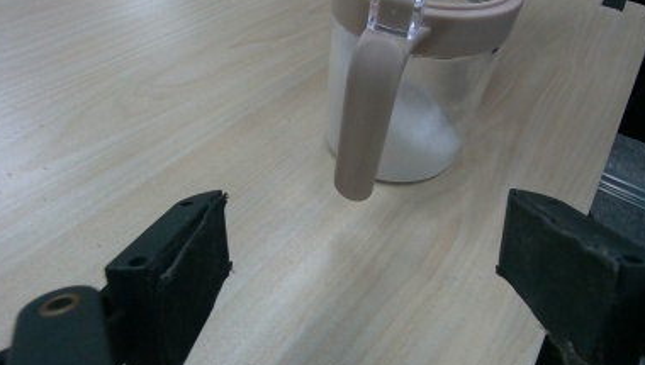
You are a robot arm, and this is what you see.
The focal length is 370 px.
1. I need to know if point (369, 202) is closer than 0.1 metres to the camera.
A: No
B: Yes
A: No
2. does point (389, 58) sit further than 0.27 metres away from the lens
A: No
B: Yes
A: No
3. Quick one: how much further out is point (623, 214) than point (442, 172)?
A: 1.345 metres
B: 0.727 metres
B: 0.727 metres
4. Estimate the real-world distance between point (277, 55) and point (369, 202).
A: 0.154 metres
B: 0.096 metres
A: 0.154 metres
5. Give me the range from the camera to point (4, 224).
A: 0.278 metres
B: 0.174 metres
B: 0.174 metres
